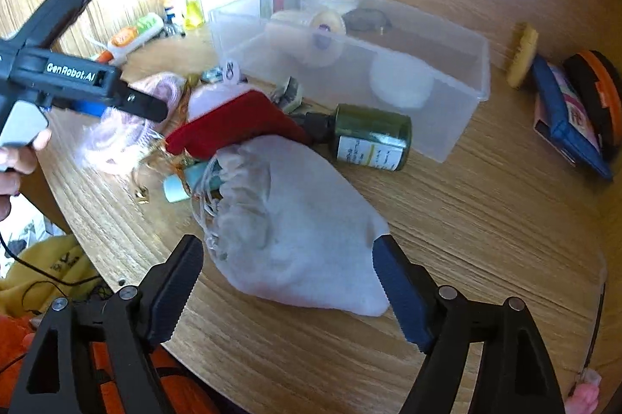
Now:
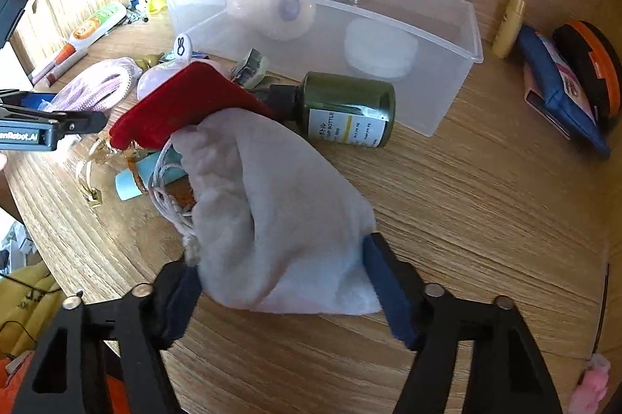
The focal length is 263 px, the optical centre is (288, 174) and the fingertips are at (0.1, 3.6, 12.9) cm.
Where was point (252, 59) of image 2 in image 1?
[290, 87]
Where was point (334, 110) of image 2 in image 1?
[360, 138]
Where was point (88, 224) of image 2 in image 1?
[134, 220]
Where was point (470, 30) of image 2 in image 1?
[481, 68]
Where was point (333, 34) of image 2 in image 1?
[360, 66]
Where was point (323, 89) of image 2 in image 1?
[352, 119]
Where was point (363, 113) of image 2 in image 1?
[384, 141]
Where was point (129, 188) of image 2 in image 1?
[176, 191]
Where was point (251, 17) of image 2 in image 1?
[286, 45]
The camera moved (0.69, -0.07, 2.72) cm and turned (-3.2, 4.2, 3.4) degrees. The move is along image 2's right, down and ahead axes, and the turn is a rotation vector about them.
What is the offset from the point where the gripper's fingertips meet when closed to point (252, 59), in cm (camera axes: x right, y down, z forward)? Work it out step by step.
In image 1: (290, 87)
Lens distortion: too large to triangulate
Depth ≈ 17.8 cm
Right of the camera ≈ -2.6 cm
Down from the camera ≈ -8.4 cm
Offset = (right, down, depth) - fingertips = (-2.6, -8.4, 17.8) - (0.1, 3.6, 12.9) = (-2.7, -12.0, 4.9) cm
Would the fingertips close on that exact spot? no
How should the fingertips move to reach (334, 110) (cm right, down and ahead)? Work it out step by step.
In image 1: (360, 138)
Lens distortion: small
Without the rotation = (360, 138) rotated by (3.2, -4.2, -3.4) degrees = (338, 120)
Shift in y = 120 - 110 = 10 px
Pixels from centre = 120 - 174 = -54 px
Depth = (focal length * move down - pixels from centre * move ahead) / shift = (263 * (-0.07) - (-54) * 2.72) / 10 = (-18.41 - (-146.88)) / 10 = 128.47 / 10 = 12.8 cm
Right of the camera = (x - centre x) * depth / focal length = (334 - 288) * 12.8 / 263 = 2.2 cm
Down from the camera = (y - centre y) * depth / focal length = (110 - 174) * 12.8 / 263 = -3.1 cm
Offset = (right, down, depth) - fingertips = (2.2, -3.1, 12.8) - (0.1, 3.6, 12.9) = (2.1, -6.7, -0.1) cm
Would the fingertips close on that exact spot? no
